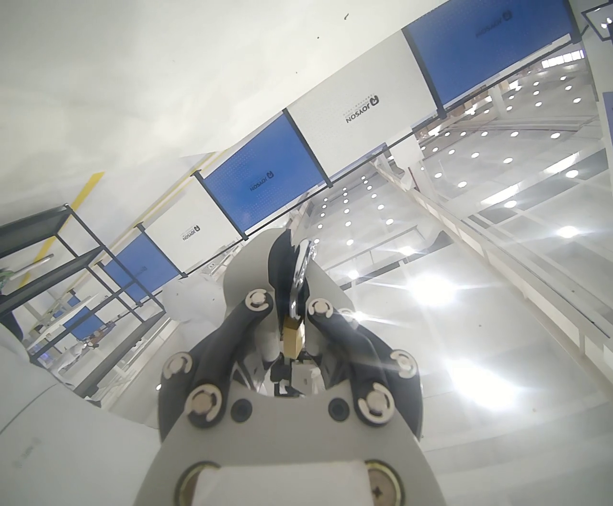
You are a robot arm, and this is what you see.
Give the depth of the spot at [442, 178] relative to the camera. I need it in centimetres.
about 723.1 centimetres
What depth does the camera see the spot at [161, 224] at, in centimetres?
about 374.0 centimetres
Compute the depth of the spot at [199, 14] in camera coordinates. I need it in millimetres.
about 130 millimetres
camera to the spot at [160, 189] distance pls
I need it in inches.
about 116.9 inches
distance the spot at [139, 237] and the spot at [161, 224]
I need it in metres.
about 0.601 metres
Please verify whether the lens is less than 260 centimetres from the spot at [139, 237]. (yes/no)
no
